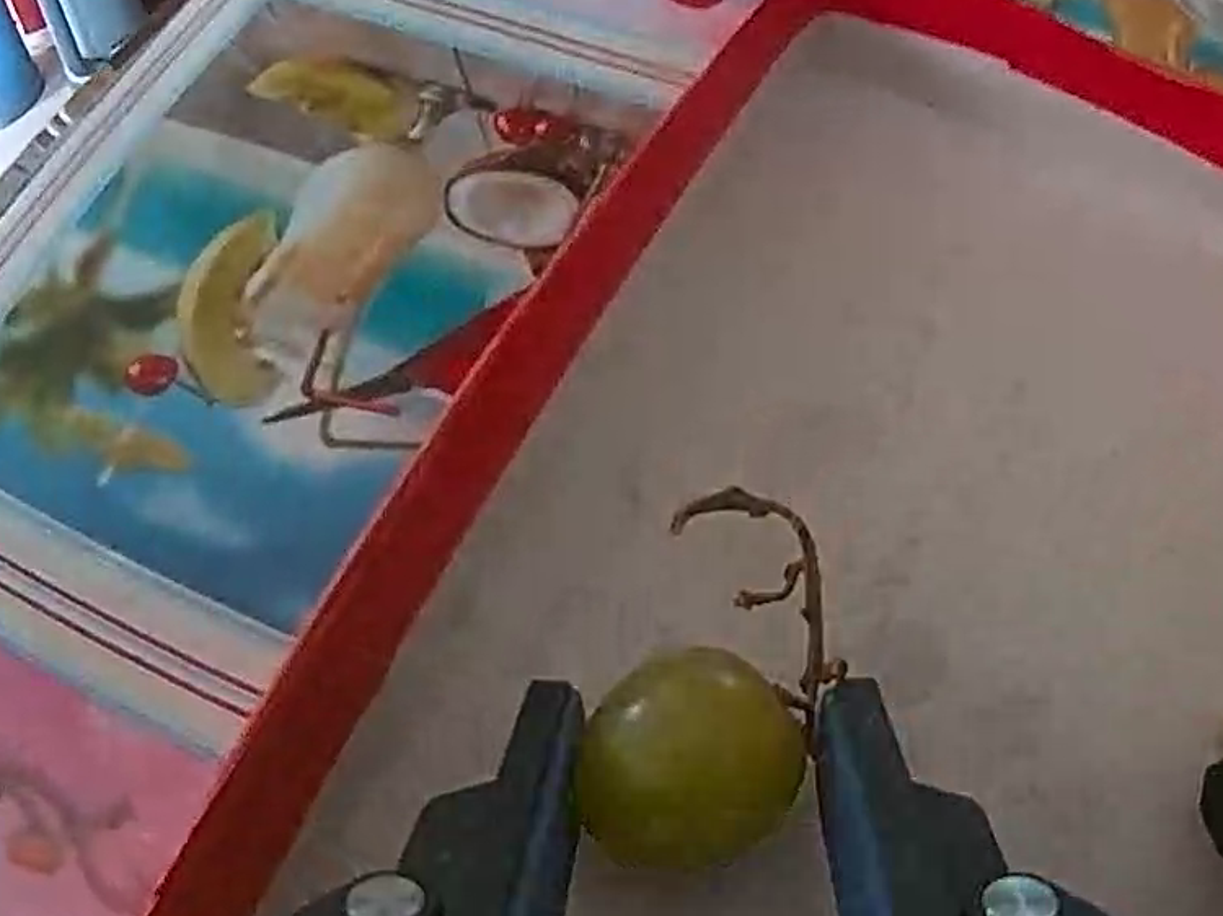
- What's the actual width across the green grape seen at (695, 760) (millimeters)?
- 27 millimeters.
